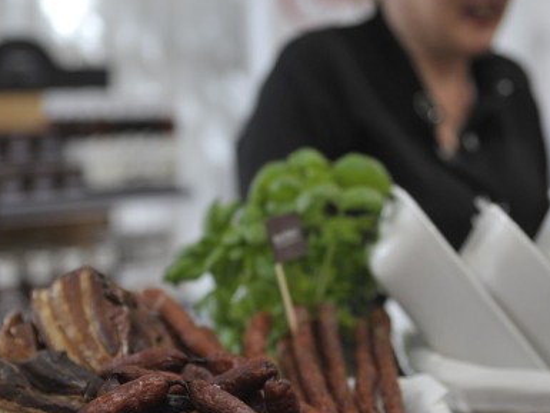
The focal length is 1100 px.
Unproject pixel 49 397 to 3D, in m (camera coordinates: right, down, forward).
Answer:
(-0.25, 0.21, 1.18)

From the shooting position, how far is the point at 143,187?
5.01 metres

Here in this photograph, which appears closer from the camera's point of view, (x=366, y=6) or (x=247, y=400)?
(x=247, y=400)

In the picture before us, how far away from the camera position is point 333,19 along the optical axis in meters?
6.56

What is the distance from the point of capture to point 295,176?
189cm

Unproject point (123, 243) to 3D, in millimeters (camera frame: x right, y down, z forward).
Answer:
(-743, 182, 5348)

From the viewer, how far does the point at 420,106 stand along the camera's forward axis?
9.27 feet

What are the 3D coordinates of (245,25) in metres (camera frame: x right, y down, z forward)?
(-0.19, -1.15, 6.96)

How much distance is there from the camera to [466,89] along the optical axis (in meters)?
3.00

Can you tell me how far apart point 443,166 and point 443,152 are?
0.06m

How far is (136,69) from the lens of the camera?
6401 millimetres

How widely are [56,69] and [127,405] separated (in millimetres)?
4107

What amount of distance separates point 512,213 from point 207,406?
182cm

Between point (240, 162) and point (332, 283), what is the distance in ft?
3.37

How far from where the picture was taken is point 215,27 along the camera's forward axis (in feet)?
22.3

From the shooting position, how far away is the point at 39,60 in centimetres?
493

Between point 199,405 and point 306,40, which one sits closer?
point 199,405

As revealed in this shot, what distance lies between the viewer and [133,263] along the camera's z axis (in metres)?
5.32

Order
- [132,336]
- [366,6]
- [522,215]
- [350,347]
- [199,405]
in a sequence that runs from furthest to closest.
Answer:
1. [366,6]
2. [522,215]
3. [350,347]
4. [132,336]
5. [199,405]

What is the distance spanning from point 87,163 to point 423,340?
3283mm

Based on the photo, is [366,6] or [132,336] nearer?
[132,336]

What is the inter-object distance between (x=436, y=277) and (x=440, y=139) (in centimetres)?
126

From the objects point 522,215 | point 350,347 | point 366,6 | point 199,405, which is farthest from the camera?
point 366,6
